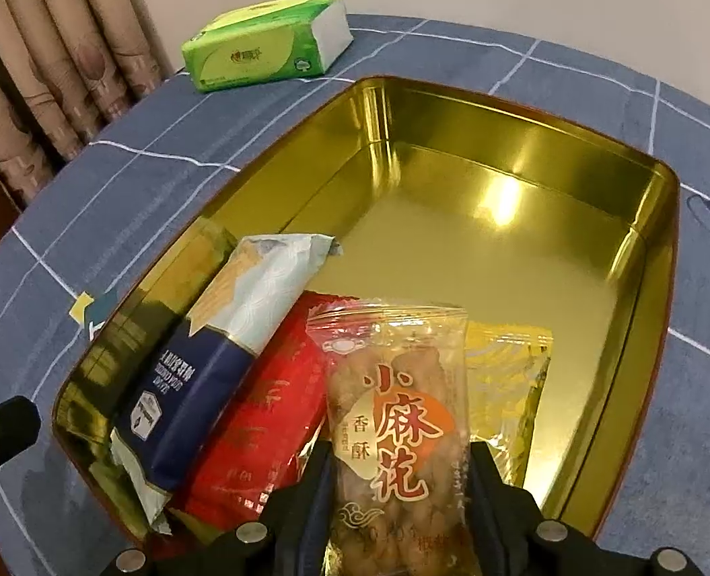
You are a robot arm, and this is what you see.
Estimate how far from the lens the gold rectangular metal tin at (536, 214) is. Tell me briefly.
Around 19.8 cm.
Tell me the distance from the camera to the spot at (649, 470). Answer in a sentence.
It's roughly 11.9 cm from the lens.
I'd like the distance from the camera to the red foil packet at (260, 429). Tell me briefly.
Estimated at 14.2 cm.
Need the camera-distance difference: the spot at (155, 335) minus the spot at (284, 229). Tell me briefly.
Approximately -5.1 cm.
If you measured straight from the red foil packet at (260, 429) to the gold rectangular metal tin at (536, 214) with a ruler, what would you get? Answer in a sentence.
I'd say 16.6 cm.
